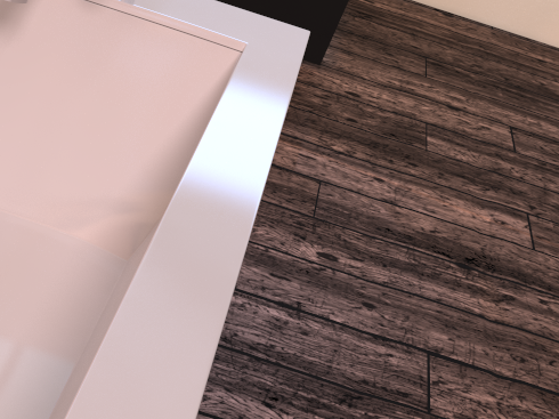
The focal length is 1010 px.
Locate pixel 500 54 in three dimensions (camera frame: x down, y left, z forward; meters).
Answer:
(-0.62, -0.88, 4.15)

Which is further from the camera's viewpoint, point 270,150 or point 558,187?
point 558,187

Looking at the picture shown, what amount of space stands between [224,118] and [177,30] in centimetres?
31

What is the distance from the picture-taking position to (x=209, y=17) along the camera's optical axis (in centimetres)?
156

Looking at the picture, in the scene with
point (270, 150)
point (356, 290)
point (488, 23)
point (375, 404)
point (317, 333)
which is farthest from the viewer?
point (488, 23)

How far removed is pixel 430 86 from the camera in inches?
142

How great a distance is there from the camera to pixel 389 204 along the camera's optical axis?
2.73m

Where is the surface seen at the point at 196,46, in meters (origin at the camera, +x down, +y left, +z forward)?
(-0.25, 0.13, 1.52)

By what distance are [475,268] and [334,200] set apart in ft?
1.29

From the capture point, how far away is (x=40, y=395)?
129 cm

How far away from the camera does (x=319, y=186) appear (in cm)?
269

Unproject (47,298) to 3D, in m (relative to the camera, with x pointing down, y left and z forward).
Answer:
(0.13, 0.34, 1.46)

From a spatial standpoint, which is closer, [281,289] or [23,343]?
[23,343]

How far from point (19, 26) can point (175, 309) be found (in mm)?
785

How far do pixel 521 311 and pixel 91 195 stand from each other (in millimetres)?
1267

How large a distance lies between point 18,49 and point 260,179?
0.57 m

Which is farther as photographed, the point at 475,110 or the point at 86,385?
the point at 475,110

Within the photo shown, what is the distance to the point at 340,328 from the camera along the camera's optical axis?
2.17 meters

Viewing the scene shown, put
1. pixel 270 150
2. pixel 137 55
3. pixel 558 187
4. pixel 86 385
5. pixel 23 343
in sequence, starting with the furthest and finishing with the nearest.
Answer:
1. pixel 558 187
2. pixel 137 55
3. pixel 23 343
4. pixel 270 150
5. pixel 86 385

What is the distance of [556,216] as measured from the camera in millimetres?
2995

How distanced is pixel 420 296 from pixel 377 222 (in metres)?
0.30

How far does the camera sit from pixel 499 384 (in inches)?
86.2

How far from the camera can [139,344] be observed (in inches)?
33.5
